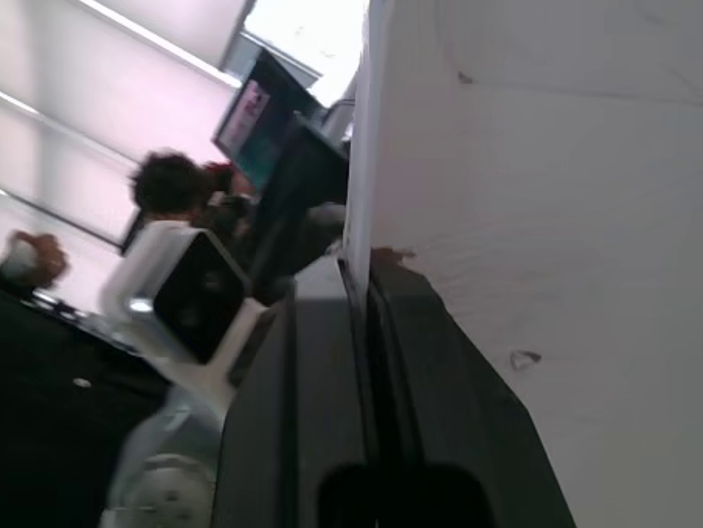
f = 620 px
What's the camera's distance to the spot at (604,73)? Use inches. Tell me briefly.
The camera is separated from the spot at (604,73) by 5.0in.
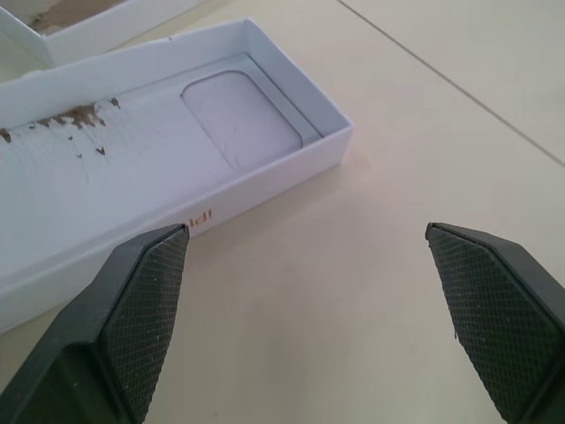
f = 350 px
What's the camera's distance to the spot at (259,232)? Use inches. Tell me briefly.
The camera is separated from the spot at (259,232) by 6.7in.
